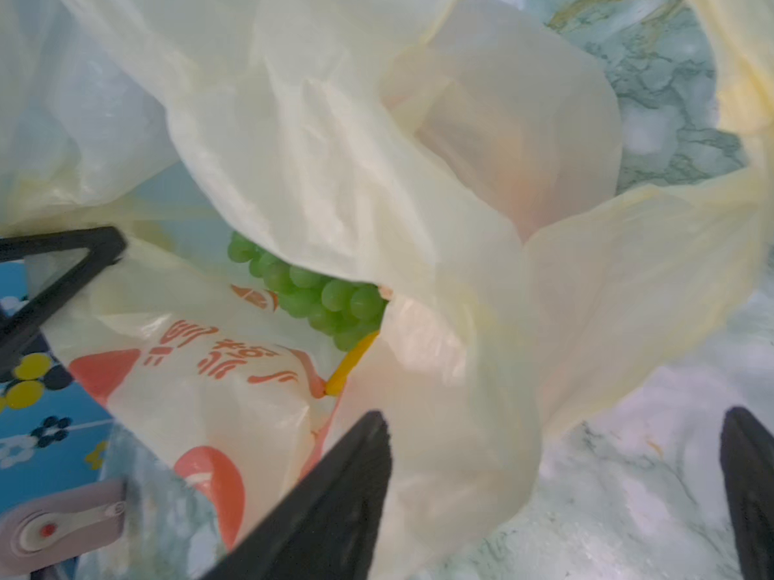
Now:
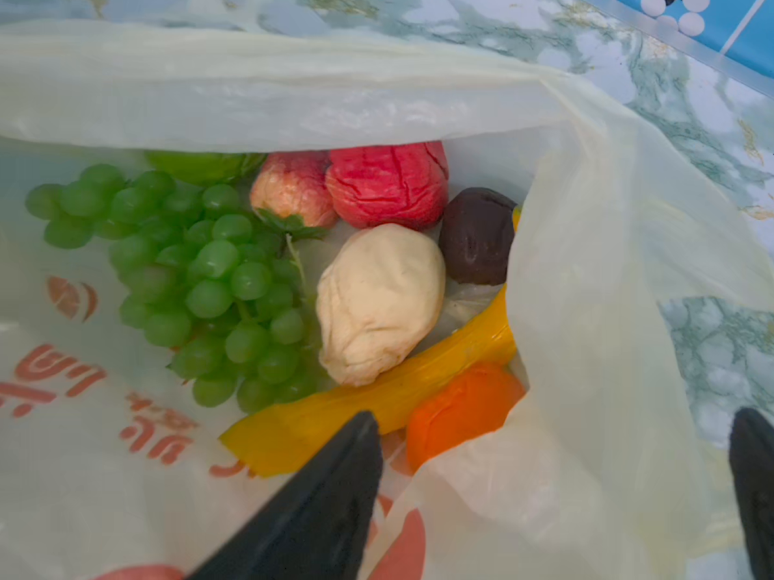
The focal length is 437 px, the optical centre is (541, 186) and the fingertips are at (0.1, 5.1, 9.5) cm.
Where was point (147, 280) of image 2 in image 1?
[272, 276]
